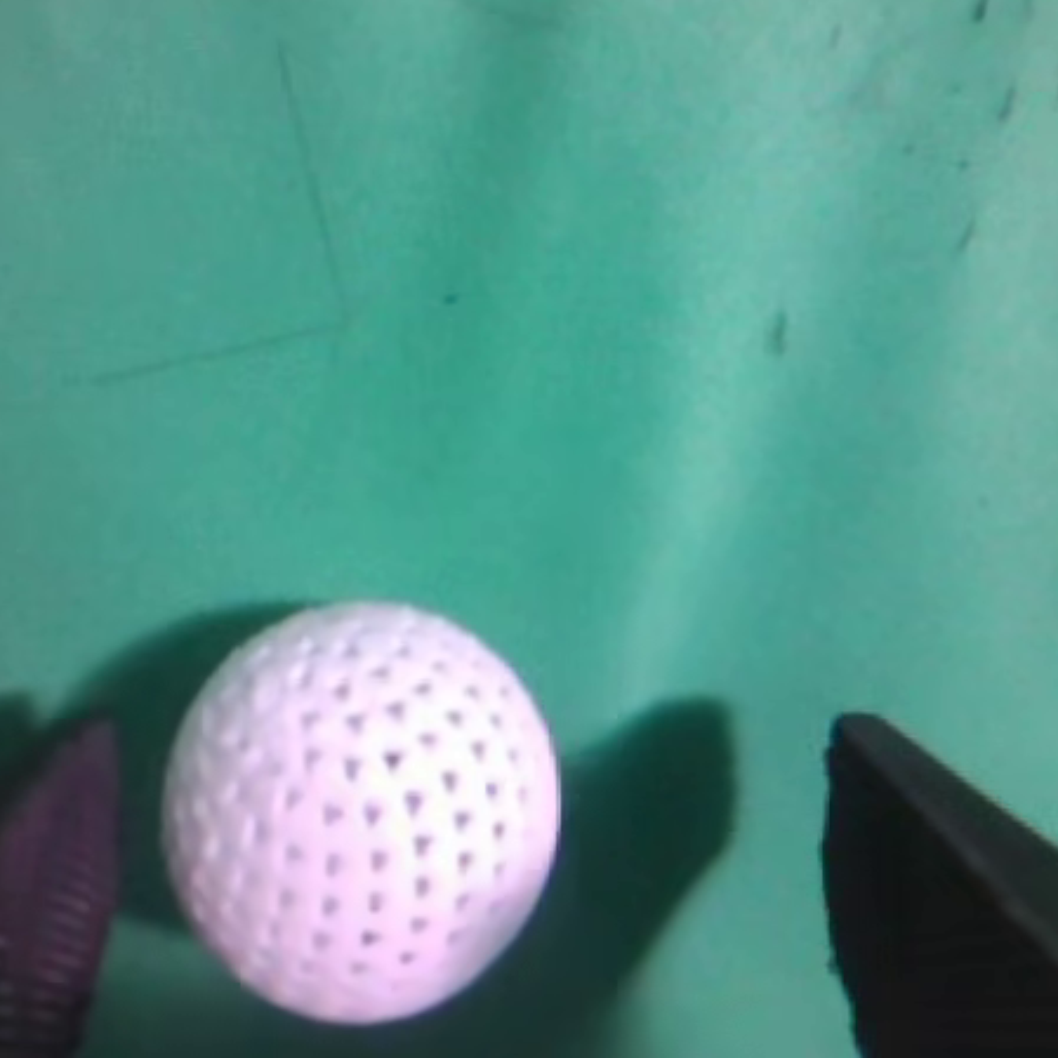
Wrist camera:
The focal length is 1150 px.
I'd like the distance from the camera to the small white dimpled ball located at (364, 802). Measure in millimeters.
~111 millimeters.
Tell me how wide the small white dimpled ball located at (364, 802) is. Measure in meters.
~0.040 meters.
